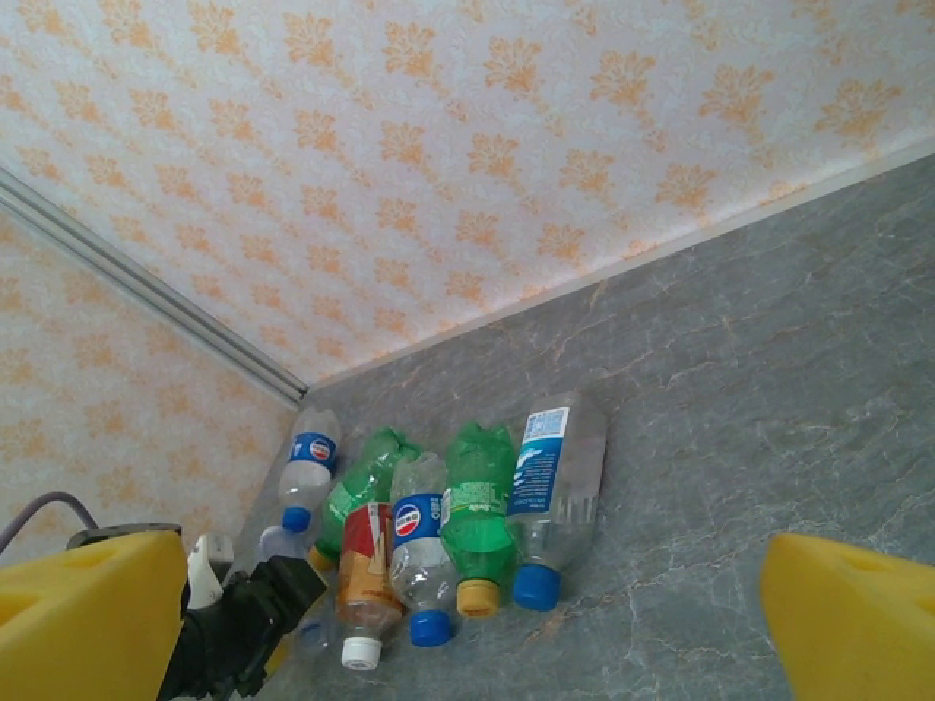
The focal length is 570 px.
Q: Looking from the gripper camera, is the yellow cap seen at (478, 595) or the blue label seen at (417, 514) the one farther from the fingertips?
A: blue label
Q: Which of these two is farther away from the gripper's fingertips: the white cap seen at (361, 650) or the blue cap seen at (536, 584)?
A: white cap
